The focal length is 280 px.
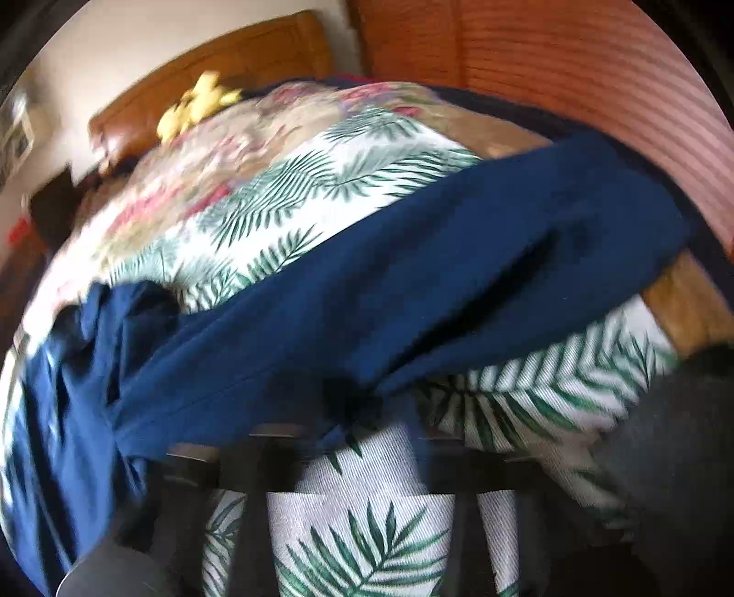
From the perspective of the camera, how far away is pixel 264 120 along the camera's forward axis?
0.76m

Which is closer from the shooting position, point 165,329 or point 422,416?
point 422,416

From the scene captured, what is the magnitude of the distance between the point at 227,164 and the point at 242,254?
0.38 meters

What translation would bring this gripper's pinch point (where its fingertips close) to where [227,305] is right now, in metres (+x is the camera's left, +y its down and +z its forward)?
(0.081, -0.036, 0.029)

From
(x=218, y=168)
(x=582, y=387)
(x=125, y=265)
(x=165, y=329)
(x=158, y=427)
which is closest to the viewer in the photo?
(x=582, y=387)

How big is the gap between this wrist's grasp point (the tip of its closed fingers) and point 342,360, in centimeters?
1.7

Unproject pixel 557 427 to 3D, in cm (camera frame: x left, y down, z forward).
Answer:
(-8.0, 5.0, 8.5)

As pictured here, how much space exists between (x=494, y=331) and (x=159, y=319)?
0.775ft

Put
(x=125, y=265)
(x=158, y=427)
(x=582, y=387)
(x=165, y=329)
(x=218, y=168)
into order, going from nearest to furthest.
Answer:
1. (x=582, y=387)
2. (x=158, y=427)
3. (x=165, y=329)
4. (x=125, y=265)
5. (x=218, y=168)

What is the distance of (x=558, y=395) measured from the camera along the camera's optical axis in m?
0.09

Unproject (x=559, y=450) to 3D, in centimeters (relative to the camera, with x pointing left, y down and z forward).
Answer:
(-7.9, 5.8, 7.9)

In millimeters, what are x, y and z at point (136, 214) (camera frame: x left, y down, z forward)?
(569, -228, 524)

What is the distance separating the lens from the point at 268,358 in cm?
12.3

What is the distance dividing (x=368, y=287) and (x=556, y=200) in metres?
0.12

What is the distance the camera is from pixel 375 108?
0.32m

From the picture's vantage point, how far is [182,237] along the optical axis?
31.3cm

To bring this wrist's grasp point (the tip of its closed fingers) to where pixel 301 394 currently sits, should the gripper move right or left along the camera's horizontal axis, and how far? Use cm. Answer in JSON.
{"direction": "left", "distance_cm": 2.6}

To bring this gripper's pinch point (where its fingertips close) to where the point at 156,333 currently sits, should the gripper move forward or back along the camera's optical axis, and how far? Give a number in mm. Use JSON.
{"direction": "forward", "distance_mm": 52}

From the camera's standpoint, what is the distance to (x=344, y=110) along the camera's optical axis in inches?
14.23

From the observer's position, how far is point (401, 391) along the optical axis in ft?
0.38

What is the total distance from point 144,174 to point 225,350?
1.26 m

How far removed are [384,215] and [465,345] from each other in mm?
85

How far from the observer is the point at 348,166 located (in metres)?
0.25

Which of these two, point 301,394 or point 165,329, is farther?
point 165,329

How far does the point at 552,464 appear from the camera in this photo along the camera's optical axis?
7.8 cm

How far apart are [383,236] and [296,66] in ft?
5.10

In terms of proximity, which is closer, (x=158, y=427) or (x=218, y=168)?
(x=158, y=427)
